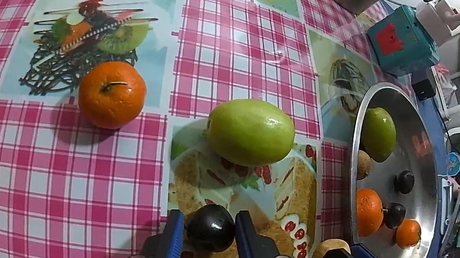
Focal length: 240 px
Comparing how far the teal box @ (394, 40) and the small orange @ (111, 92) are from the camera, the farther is the teal box.
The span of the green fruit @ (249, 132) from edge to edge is 0.05 m.
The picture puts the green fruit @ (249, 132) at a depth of 0.12 m.
